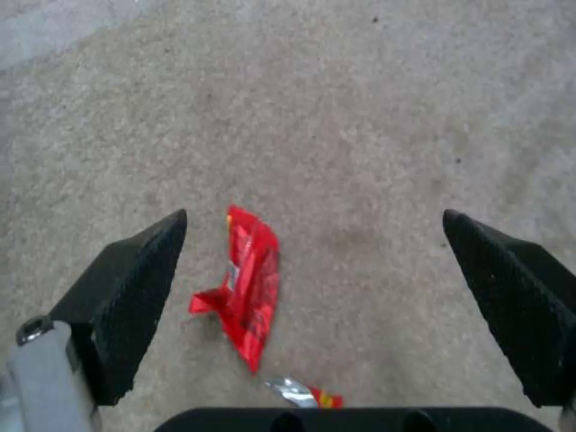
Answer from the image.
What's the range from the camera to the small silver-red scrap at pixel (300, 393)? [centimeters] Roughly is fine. ~19cm.
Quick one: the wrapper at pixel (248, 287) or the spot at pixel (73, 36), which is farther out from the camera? The spot at pixel (73, 36).
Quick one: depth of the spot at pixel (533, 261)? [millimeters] ~83mm.
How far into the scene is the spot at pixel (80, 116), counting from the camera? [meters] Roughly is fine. ~0.26m.
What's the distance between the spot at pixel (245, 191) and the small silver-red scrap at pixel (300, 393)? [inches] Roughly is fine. ~5in.
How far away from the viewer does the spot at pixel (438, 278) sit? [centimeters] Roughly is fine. ~22cm.
